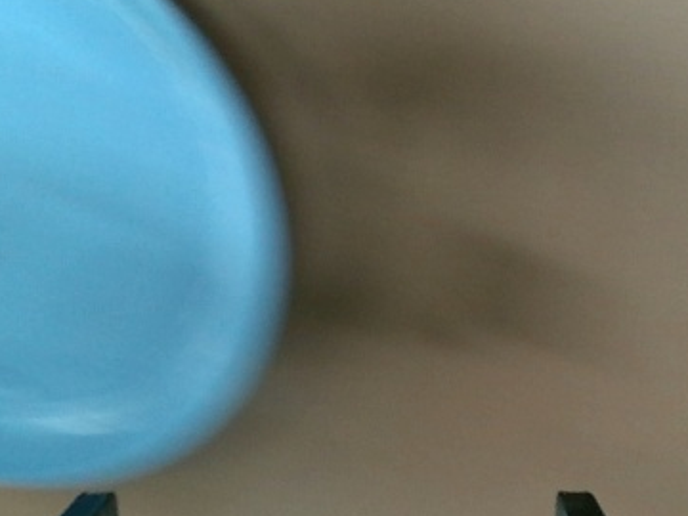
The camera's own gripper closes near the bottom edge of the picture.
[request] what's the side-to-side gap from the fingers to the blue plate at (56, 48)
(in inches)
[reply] The left/right gap between the gripper fingers and the blue plate measures 3.4 in left.
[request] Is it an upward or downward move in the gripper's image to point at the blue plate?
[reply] Going by the hand-eye camera, the hand must shift toward the blue plate up.
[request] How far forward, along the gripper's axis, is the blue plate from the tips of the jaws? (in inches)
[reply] The approach-axis offset between the TCP and the blue plate is 2.3 in.
